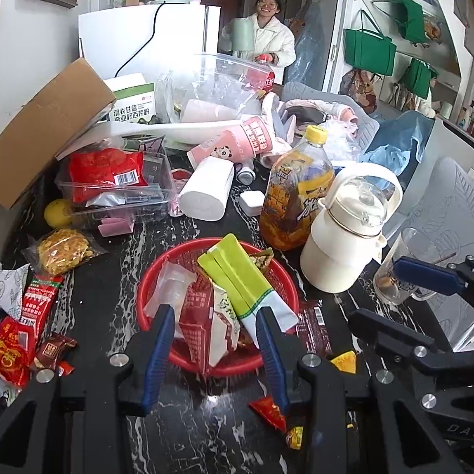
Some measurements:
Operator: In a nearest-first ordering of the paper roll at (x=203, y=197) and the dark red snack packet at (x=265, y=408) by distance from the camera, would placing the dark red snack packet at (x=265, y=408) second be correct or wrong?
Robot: wrong
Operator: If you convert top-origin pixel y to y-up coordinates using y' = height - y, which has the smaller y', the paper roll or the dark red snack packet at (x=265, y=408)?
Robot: the dark red snack packet
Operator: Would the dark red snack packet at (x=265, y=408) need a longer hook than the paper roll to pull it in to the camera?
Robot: no
